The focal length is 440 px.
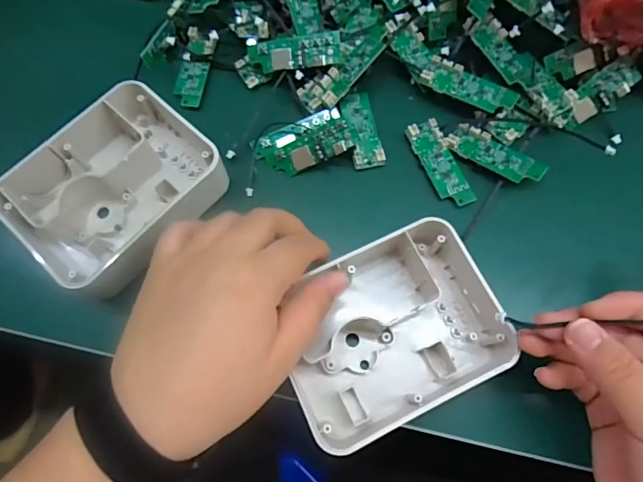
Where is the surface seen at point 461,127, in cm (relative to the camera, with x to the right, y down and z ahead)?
(10.4, -8.4, 33.1)

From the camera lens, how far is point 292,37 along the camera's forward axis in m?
0.34

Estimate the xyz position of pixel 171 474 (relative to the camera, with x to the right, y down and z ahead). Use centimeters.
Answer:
(-7.2, 11.2, 21.4)

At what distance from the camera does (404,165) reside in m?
0.33

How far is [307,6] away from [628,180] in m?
0.28

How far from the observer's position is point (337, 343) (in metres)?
0.29

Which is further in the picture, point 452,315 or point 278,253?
point 452,315

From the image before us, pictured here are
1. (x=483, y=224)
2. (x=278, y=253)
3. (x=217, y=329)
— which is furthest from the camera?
(x=483, y=224)

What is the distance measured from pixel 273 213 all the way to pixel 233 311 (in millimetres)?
73

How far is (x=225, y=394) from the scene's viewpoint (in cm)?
21.4

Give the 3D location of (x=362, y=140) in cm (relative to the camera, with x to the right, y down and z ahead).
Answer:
(3.1, -7.5, 33.3)

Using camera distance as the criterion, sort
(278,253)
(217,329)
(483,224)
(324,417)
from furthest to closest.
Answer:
(483,224) → (324,417) → (278,253) → (217,329)

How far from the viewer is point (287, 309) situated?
0.23m

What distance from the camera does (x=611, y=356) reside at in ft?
0.69

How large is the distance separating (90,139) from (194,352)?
0.20 m

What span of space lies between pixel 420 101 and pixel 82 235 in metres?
0.27

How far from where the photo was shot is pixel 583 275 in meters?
0.32

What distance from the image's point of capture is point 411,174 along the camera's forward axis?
0.33 metres

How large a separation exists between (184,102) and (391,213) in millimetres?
181

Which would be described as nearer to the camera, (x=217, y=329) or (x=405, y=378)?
(x=217, y=329)

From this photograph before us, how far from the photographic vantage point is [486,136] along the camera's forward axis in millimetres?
328

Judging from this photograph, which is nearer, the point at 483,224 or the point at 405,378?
the point at 405,378

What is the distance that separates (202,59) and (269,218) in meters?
0.17
